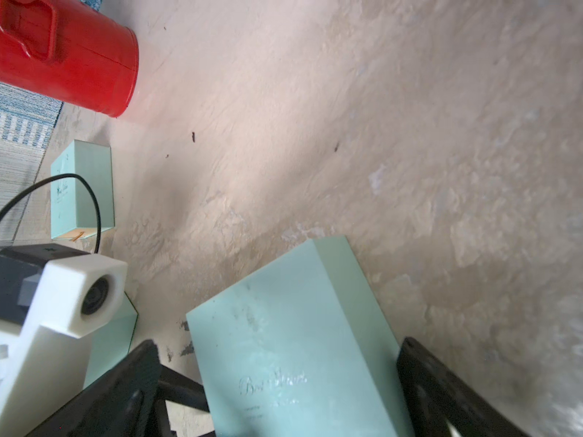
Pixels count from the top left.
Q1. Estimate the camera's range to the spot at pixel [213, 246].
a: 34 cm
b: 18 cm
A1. b

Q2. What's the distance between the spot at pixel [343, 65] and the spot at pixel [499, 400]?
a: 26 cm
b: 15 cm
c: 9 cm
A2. b

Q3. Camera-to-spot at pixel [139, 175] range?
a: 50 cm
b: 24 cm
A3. b

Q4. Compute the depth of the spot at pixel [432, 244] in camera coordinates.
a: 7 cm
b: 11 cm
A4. b

